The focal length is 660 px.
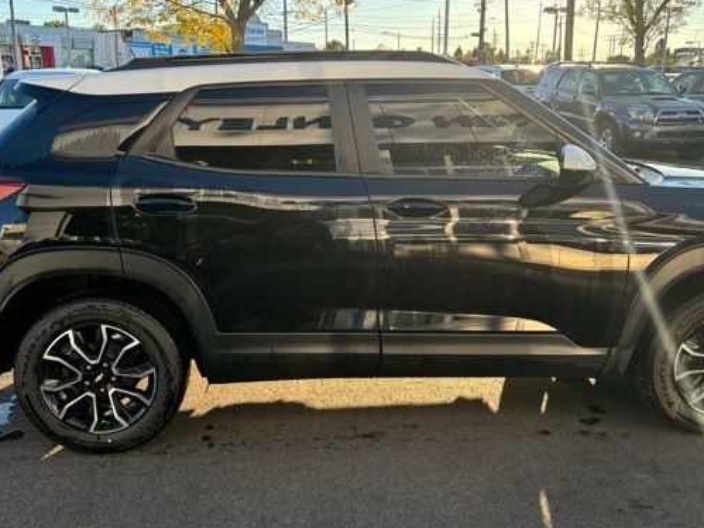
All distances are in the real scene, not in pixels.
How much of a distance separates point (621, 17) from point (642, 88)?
711 inches

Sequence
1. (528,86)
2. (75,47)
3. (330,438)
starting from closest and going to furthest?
(330,438) → (528,86) → (75,47)

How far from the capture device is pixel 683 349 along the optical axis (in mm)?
3269

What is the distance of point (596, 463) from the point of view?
10.4 ft

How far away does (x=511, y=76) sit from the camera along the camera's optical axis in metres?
23.5

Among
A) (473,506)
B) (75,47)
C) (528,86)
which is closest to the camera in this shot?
(473,506)

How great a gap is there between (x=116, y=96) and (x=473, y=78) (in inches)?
65.3

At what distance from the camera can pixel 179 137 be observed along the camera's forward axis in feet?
9.76

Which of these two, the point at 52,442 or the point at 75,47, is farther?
the point at 75,47

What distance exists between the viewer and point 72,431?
3.09 metres

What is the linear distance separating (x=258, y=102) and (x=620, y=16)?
30.4m

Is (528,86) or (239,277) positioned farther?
(528,86)

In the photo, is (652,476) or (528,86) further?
(528,86)

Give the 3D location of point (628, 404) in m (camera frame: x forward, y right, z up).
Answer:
(3.74, 1.52, -0.77)

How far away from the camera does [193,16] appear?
55.9 feet

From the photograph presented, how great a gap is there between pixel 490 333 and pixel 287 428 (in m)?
1.15

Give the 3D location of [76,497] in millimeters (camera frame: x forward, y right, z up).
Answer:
(2827, -1185, -1005)

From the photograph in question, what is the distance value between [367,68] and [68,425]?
2199mm

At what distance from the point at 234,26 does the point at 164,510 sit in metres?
15.5

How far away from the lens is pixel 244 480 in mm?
2974

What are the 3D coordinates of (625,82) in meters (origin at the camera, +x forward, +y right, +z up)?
(13.83, 5.68, 3.77)

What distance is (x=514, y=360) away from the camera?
10.2 ft

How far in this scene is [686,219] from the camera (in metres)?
3.10
